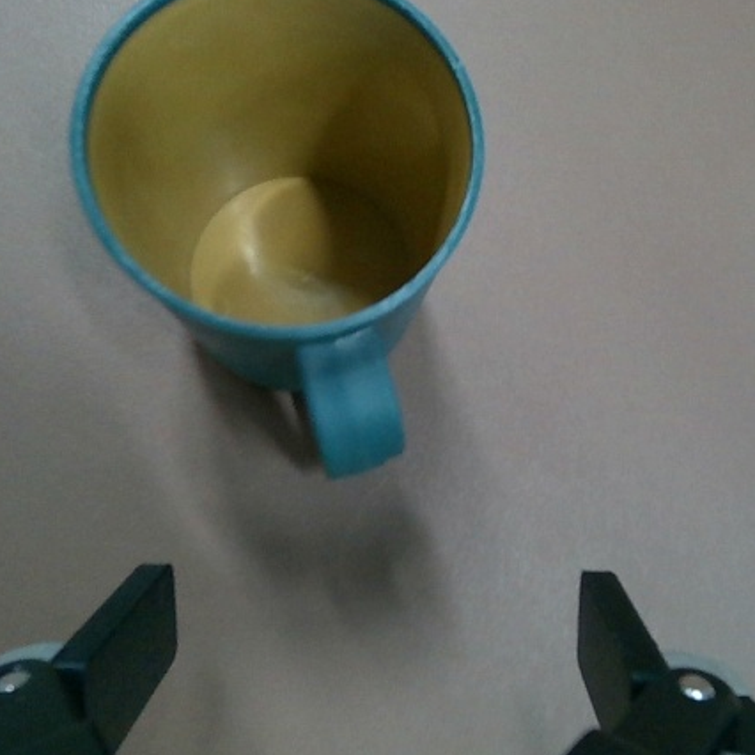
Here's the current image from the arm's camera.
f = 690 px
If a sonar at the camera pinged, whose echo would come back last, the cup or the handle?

the cup

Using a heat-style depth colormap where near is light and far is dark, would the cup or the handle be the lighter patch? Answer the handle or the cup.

the handle

